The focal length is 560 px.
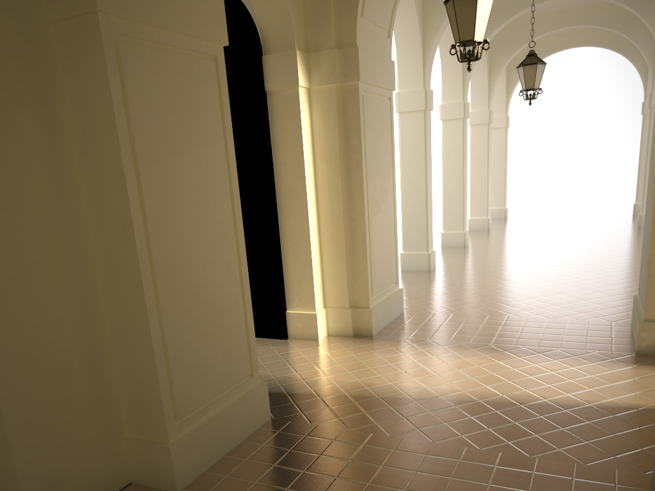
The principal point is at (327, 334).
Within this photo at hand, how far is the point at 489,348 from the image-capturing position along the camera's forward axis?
24.8 feet

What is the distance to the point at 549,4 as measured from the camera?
16.3m

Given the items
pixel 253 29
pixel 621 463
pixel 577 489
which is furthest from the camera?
pixel 253 29

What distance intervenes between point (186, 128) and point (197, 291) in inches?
52.0

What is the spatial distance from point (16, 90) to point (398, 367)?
495cm

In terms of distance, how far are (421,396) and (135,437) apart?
120 inches

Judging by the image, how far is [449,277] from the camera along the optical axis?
1232 centimetres

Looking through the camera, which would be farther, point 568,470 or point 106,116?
point 568,470

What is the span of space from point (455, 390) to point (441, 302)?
4200 mm

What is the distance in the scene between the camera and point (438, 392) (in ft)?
20.5

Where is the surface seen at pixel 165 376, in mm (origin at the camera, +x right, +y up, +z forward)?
(-1294, -337, 4489)

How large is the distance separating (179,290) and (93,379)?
0.96m

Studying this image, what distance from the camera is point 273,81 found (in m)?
7.58

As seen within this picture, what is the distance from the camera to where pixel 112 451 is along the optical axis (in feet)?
15.2

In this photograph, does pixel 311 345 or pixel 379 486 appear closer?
pixel 379 486

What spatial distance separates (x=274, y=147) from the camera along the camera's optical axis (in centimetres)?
790

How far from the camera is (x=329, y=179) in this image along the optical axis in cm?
801

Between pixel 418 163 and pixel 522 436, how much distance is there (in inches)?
350

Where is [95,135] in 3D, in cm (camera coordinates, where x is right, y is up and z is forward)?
(-165, 142, 398)

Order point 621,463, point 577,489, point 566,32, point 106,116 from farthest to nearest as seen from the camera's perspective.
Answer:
point 566,32, point 621,463, point 577,489, point 106,116

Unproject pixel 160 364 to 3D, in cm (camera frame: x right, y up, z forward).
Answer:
(-132, -24, 443)

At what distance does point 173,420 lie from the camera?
181 inches

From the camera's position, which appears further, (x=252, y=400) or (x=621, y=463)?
(x=252, y=400)
